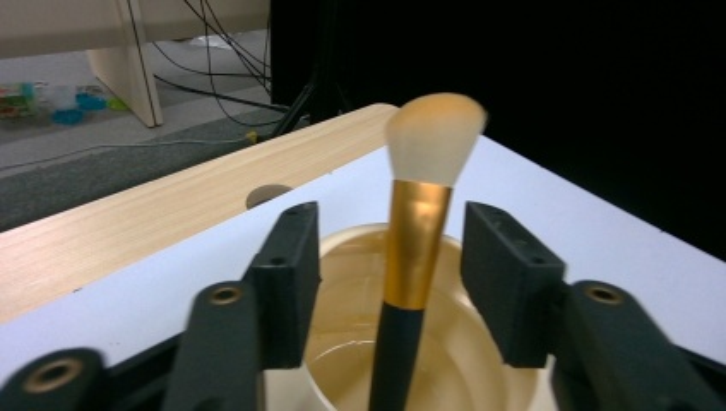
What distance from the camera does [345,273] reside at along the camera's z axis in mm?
158

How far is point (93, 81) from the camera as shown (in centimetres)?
171.8

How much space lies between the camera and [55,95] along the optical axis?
154.0 cm

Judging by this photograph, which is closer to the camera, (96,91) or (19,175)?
(19,175)

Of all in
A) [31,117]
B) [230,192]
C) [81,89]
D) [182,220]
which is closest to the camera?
[182,220]

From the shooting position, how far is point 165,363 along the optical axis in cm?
6.6

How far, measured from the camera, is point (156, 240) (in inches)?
11.06

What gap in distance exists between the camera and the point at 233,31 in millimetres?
1536

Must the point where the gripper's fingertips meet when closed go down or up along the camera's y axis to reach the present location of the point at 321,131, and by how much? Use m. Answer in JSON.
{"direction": "up", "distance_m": 0.095}

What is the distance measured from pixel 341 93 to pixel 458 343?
1284 millimetres

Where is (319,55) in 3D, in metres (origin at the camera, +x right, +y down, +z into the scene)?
(-0.148, -0.507, 1.251)

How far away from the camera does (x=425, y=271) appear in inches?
4.27

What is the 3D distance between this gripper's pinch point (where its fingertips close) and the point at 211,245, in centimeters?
18.6

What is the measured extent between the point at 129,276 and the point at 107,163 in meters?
1.351

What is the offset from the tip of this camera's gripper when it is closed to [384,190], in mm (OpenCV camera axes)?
(9, -21, 220)

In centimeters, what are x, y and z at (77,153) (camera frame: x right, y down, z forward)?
(-103.3, -19.1, 133.5)

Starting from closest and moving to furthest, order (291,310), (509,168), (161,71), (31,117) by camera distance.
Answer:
(291,310), (509,168), (31,117), (161,71)

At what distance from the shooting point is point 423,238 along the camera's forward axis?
4.26 inches

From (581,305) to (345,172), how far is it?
0.951 ft

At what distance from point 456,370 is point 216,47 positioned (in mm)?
2412

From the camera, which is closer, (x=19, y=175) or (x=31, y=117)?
(x=19, y=175)

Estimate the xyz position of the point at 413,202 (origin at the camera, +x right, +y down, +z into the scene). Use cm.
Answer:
(1.5, -0.1, 10.8)

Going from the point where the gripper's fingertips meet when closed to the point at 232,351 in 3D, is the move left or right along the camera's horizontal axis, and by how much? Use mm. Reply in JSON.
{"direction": "left", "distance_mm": 29}

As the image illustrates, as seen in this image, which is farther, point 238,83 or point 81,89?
point 238,83

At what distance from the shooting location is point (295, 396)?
3.34 inches

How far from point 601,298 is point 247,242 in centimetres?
23.6

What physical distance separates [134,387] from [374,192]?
0.901ft
